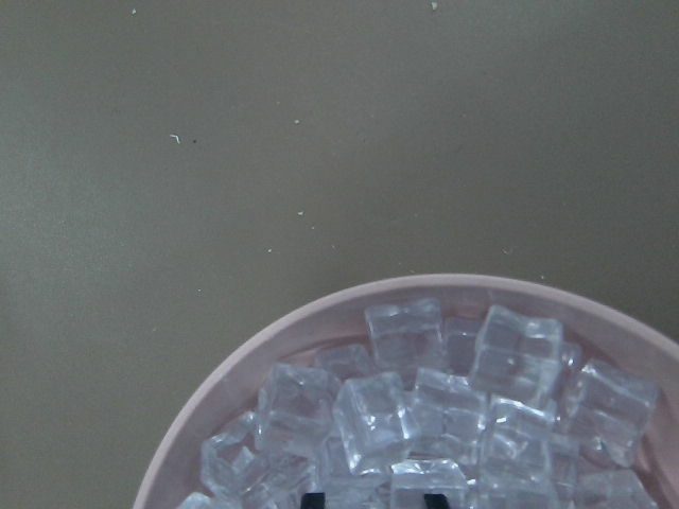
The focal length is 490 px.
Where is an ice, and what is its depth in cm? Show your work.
Pixel: (378, 428)
Edge pixels: (364, 378), (388, 464)
Span in the image = √((388 − 364)² + (464 − 378)²) = 89 px
Physical span ≈ 2.9 cm
Depth = focal length × physical span / span in the image = 490 × 2.9 / 89 = 16.0 cm
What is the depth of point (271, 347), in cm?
16.0
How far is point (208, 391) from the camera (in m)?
0.154
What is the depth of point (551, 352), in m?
0.153
